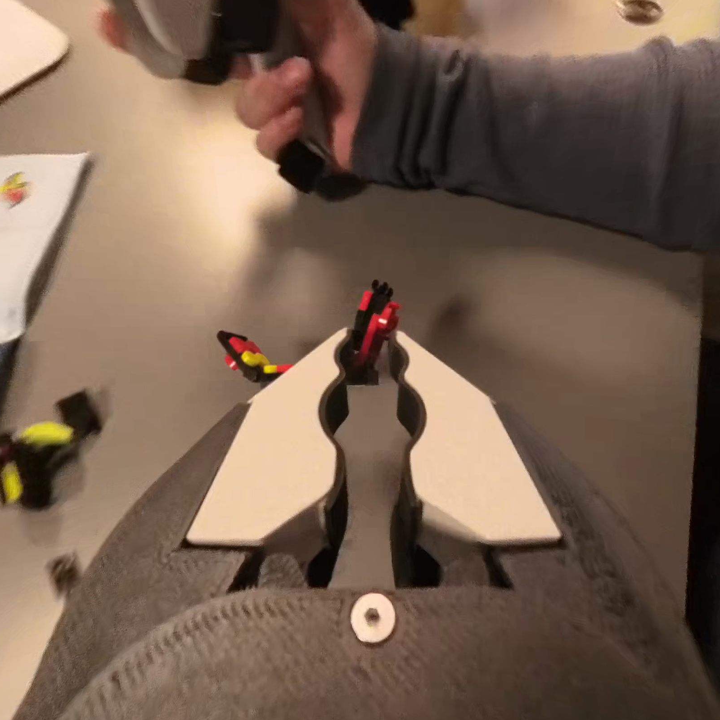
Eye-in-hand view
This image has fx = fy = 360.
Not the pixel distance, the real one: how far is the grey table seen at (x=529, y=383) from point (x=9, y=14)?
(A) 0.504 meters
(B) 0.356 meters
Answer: A
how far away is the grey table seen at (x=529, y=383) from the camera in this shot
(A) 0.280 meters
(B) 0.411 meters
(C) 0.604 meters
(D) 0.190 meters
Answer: D
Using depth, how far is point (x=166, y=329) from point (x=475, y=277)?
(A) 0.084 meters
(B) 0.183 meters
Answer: B
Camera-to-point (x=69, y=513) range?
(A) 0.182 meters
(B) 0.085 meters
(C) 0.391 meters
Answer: A
